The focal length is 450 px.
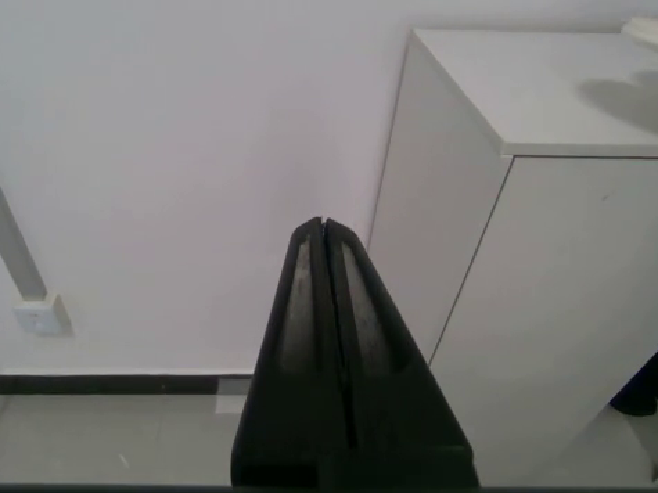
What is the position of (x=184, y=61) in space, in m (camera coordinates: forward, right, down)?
(0.601, -0.198, -0.253)

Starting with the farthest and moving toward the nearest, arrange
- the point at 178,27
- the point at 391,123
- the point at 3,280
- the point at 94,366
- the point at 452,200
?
the point at 94,366, the point at 3,280, the point at 391,123, the point at 178,27, the point at 452,200

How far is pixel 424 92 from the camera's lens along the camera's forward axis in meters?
0.551

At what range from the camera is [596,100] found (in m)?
0.441

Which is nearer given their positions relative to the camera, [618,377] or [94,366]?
[618,377]

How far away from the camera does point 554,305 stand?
1.619 ft

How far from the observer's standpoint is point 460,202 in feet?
1.492

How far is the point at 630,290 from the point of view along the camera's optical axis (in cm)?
49.7

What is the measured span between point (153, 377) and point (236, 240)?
0.473 meters

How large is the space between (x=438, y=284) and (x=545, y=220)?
13.8cm

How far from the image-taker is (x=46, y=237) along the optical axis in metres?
0.760

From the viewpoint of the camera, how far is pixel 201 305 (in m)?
0.906

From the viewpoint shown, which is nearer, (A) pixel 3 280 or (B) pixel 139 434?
(A) pixel 3 280

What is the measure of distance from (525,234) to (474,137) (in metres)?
0.098

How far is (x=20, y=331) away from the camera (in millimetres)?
916

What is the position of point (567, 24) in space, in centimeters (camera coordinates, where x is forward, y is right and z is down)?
(62.6, 31.1, -29.3)

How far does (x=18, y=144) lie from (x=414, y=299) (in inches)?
24.75

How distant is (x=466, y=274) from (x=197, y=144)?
446 millimetres

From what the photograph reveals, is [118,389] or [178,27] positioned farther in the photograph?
[118,389]

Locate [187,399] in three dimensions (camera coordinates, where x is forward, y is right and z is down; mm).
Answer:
(1081, -352, 378)

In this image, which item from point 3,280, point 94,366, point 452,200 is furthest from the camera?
point 94,366

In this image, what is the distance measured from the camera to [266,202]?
0.759m

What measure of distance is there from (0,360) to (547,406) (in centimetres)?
112.0
